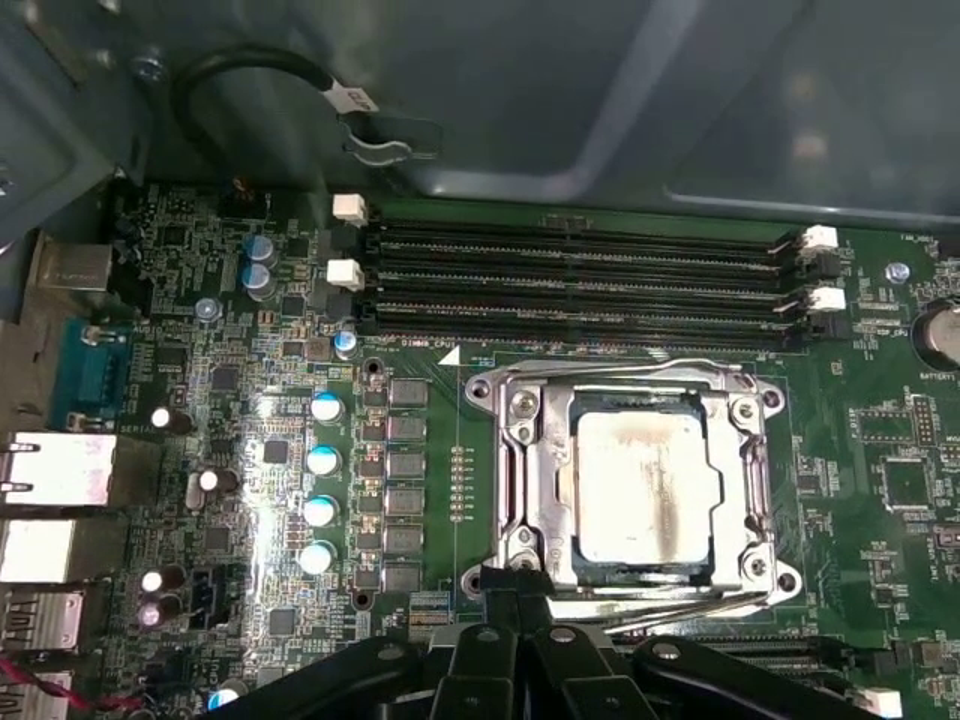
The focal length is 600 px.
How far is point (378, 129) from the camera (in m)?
0.17
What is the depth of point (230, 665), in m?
0.16
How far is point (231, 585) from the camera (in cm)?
16.4
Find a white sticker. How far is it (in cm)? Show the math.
Location: (345, 98)
Edge pixels: (323, 94), (377, 107)
Size in the image = sqrt((377 - 323)^2 + (107 - 94)^2) = 56 px
Physical size: about 1.4 cm
Depth = focal length * physical size / size in the image = 600 * 1.4 / 56 = 15.0 cm
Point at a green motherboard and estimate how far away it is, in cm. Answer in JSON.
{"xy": [864, 441], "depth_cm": 19.4}
